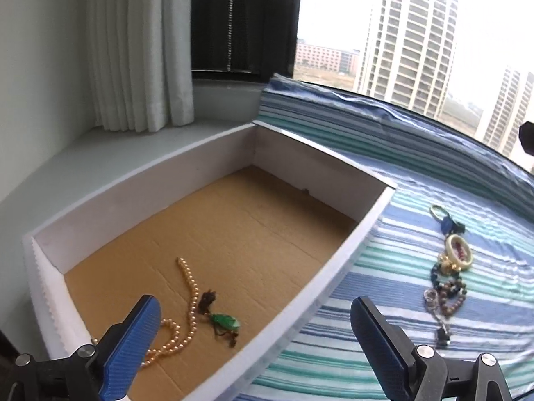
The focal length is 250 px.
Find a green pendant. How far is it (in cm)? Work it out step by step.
Location: (227, 322)
Endpoints: (210, 315), (239, 327)
Size in the image = √((239 - 210)² + (327 - 315)²) = 31 px
Actual size ≈ 3.8 cm
Distance = focal length · actual size / size in the image = 250 · 3.8 / 31 = 30.6 cm
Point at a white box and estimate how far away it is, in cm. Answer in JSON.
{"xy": [334, 179], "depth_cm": 42.9}
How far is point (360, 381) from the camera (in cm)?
24.1
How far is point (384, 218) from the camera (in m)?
0.454
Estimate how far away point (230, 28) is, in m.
0.640
